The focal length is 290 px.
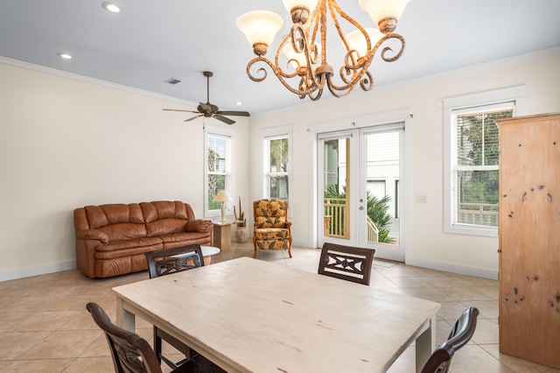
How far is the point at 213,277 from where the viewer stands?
1764mm

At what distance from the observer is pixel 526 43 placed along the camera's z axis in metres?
3.42

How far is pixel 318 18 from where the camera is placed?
1.93 meters

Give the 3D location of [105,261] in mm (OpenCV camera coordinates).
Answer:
(-2278, 976, 3842)

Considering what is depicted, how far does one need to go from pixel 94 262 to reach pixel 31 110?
2333 mm

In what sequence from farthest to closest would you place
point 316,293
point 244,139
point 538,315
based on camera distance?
1. point 244,139
2. point 538,315
3. point 316,293

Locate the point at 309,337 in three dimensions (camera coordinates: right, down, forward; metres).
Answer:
(0.11, 0.55, 1.07)

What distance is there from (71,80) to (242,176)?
3650 mm

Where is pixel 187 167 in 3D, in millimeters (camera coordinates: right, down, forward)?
(-1858, -379, 5926)

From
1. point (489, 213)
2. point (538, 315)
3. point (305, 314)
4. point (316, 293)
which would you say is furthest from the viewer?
point (489, 213)

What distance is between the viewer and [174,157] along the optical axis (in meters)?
5.73

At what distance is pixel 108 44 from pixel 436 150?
15.0 feet

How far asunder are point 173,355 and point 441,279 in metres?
3.40

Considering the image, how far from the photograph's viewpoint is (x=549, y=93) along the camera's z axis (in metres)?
3.59

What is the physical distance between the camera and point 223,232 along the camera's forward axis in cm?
568

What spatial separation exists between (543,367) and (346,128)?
4.06 metres

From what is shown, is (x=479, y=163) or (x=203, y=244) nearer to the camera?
(x=479, y=163)

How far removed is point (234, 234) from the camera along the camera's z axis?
6.57m

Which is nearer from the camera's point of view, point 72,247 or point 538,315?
point 538,315

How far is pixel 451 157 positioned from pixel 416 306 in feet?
11.8

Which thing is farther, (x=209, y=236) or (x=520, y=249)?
(x=209, y=236)

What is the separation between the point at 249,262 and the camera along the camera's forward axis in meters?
2.13

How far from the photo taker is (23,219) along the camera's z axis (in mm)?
4062
